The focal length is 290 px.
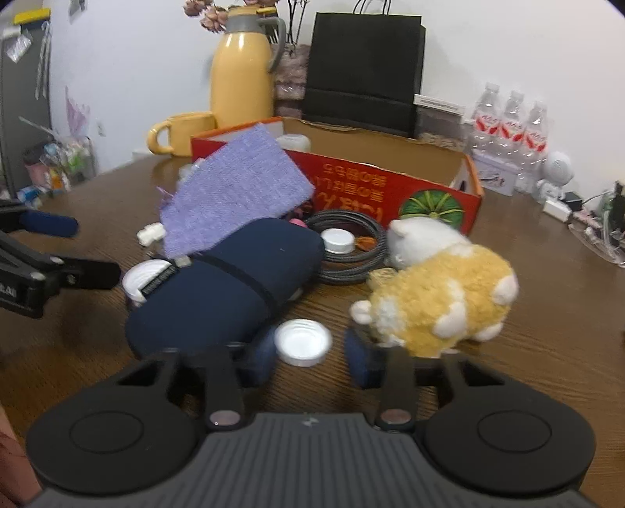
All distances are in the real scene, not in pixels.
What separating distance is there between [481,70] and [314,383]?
2.343 feet

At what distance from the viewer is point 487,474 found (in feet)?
0.112

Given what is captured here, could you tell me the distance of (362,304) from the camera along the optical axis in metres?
0.167

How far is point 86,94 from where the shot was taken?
115.2cm

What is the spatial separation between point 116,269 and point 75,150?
1.743m

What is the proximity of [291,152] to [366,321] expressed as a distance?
0.589 feet

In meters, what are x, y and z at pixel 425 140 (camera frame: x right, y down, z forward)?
(0.233, -0.246, 0.528)

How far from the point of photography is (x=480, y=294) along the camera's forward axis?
0.480 ft

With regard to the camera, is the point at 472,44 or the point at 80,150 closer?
the point at 472,44

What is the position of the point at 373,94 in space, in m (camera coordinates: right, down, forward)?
(0.131, -0.352, 0.534)

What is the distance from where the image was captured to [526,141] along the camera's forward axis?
47.0 cm

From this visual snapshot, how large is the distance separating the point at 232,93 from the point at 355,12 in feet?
1.291

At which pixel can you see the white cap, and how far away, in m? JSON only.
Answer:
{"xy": [303, 342], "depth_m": 0.157}

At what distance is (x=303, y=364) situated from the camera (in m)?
0.155

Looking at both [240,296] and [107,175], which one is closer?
[240,296]

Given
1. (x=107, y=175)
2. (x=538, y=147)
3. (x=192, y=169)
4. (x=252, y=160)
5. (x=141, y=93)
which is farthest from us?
(x=141, y=93)

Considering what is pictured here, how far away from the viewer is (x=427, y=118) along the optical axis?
0.501 meters

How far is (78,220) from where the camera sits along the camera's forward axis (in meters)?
0.280
